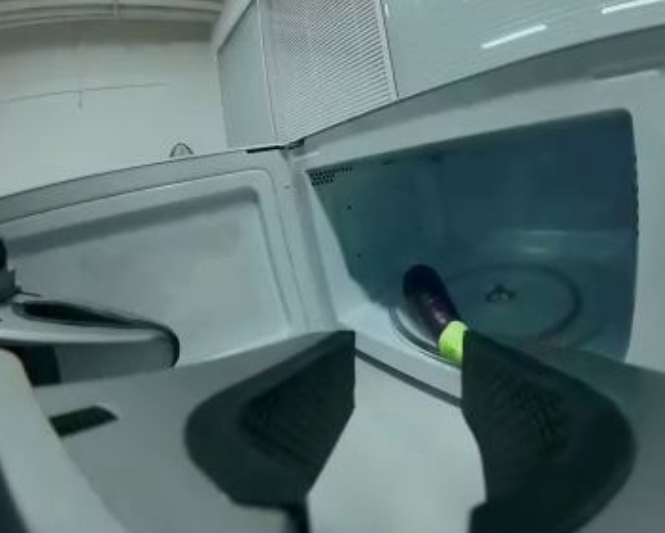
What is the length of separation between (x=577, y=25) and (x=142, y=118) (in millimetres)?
3116

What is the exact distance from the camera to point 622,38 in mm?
52

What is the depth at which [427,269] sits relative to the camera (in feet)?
0.980

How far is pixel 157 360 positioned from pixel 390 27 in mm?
1162

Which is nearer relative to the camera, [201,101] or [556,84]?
[556,84]

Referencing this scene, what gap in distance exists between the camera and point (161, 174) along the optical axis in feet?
0.797

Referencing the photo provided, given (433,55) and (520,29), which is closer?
(520,29)

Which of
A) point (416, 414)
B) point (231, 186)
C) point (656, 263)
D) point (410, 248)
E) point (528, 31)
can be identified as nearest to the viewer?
point (656, 263)

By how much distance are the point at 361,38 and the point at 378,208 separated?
40.05 inches

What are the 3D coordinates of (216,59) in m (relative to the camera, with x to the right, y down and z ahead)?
(-1.255, -1.922, 2.337)

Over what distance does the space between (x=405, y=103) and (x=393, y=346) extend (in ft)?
0.703

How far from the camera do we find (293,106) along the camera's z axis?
148.3cm

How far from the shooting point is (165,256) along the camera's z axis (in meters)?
0.266

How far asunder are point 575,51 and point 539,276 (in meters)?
0.283

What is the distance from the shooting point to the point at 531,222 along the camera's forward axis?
0.352 m

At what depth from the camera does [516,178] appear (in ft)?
1.129

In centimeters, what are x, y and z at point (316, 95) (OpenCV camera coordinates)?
(-11.4, -84.8, 129.1)

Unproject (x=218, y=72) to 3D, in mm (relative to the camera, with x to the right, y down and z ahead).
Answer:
(-1213, -1786, 2375)

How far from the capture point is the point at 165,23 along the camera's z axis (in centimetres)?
208.6

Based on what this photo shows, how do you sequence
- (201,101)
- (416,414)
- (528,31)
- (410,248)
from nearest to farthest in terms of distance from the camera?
(416,414) < (410,248) < (528,31) < (201,101)

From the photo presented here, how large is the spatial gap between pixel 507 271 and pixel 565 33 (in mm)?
676

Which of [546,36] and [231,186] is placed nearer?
[231,186]

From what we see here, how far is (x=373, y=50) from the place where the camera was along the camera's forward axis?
2.985 ft
